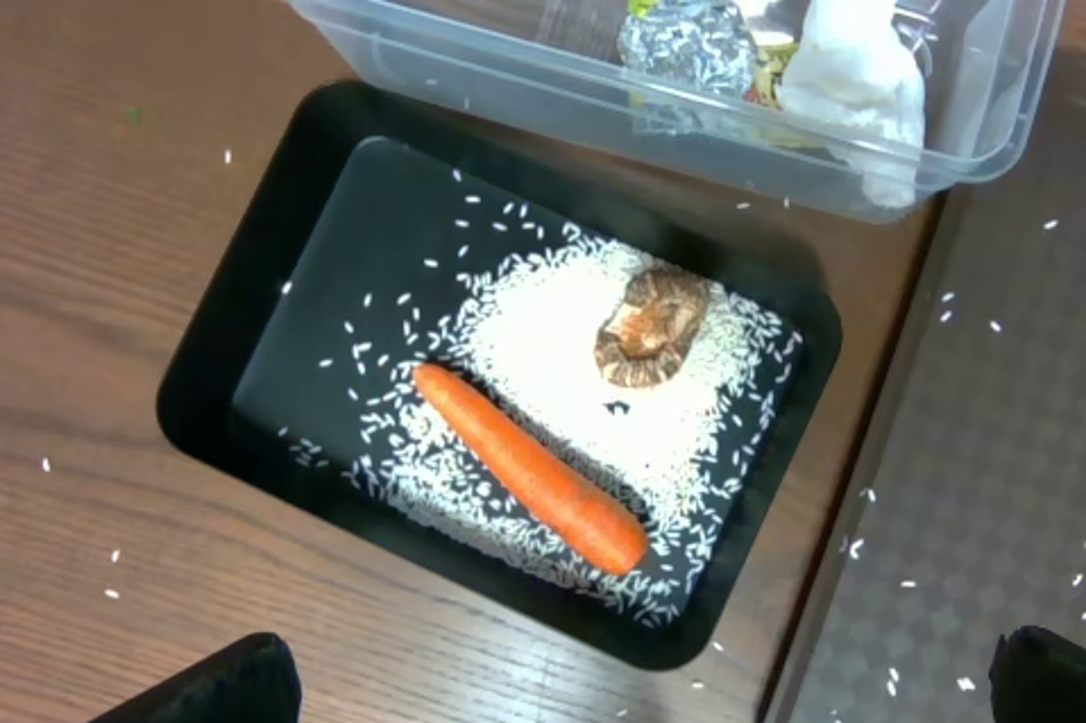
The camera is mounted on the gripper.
how long the carrot in real life
Use metres.
It's 0.139 meters long.
How wide should I open the fingers to get around the carrot? Use metres.
roughly 0.025 meters
depth from camera for the black tray at (352, 114)
Use metres.
0.362 meters.
Can you estimate how wide the black tray at (352, 114) actually is? Use metres.
Close to 0.283 meters.
